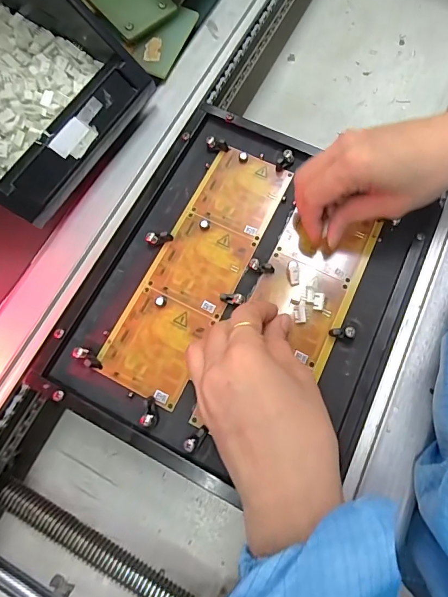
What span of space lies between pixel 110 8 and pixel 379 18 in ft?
1.172

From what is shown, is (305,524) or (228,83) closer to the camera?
(305,524)

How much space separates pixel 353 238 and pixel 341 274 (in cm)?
3.3

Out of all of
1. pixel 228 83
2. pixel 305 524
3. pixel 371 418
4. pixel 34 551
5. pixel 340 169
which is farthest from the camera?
pixel 34 551

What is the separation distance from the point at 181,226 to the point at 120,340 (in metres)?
0.101

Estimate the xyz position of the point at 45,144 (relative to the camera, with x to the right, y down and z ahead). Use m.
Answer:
(-0.133, -0.119, 0.311)

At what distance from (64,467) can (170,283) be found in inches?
8.53

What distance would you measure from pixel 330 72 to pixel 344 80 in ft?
0.071

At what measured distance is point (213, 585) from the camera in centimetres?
41.1

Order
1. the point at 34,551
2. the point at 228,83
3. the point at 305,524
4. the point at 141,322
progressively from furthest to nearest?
the point at 34,551, the point at 228,83, the point at 141,322, the point at 305,524

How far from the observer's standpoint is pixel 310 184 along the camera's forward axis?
0.901 feet

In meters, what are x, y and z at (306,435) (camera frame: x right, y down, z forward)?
(0.046, 0.069, 0.232)

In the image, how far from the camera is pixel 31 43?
0.339 metres

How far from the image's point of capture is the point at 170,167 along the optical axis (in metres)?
0.356

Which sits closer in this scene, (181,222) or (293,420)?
(293,420)

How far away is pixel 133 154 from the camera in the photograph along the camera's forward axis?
36.2 cm

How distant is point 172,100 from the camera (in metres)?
0.364

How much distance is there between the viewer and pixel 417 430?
0.979ft

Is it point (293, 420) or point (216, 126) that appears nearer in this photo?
point (293, 420)

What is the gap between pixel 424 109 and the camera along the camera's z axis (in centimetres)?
44.5

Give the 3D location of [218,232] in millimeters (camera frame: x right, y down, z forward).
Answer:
(-4, -59, 346)

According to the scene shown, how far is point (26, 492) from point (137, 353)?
0.552ft

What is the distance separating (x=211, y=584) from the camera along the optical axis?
1.350ft
